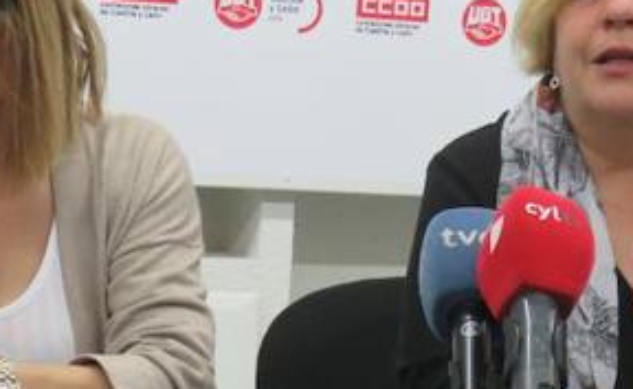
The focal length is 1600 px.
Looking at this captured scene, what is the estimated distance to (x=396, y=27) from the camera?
313 cm

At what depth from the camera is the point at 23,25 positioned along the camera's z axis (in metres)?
1.76

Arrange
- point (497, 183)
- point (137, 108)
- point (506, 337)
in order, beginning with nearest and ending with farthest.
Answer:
point (506, 337) < point (497, 183) < point (137, 108)

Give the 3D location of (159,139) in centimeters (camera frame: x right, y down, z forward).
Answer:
(-19, -7, 196)

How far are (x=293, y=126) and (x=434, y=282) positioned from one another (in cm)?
187

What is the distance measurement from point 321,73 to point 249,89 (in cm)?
15

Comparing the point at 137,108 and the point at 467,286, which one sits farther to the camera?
the point at 137,108

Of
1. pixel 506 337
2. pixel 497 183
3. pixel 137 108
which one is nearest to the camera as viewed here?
pixel 506 337

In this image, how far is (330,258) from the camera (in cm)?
341

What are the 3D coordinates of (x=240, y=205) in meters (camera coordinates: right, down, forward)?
(-0.15, 0.02, 3.25)

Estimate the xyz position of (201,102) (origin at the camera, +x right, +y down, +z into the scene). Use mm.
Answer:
(-219, -175, 3049)

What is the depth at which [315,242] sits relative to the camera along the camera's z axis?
3.39 m

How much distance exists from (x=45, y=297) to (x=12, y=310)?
0.04 meters

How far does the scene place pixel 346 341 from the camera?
235 centimetres

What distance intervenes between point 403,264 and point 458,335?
7.41 ft

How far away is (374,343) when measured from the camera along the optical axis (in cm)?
236

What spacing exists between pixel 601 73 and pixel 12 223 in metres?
0.77

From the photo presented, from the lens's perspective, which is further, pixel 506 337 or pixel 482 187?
pixel 482 187

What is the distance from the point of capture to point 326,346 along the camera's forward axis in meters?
2.34

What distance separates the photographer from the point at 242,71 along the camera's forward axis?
306cm

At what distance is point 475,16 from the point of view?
3156 millimetres

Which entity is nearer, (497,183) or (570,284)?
(570,284)

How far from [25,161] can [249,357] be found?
134cm
